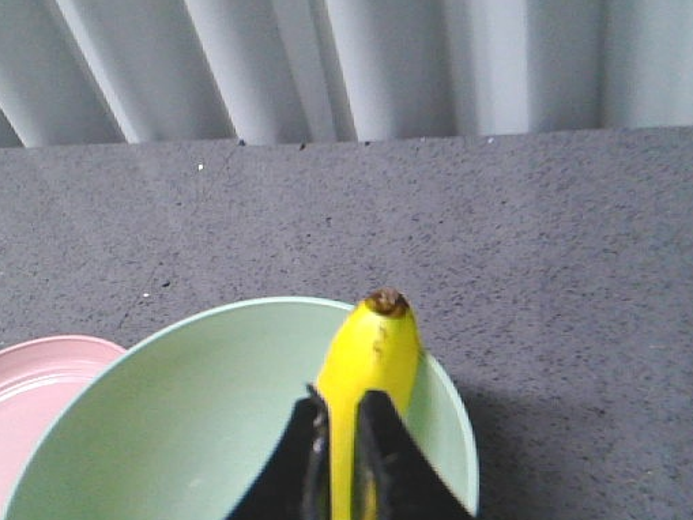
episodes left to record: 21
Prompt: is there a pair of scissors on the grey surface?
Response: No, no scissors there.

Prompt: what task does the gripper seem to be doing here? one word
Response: Grasping

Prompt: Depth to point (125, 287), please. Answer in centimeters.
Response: 53.0

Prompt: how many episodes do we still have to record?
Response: There are 21 episodes left to record.

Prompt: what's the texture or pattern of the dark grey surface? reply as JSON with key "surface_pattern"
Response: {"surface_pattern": "speckled"}

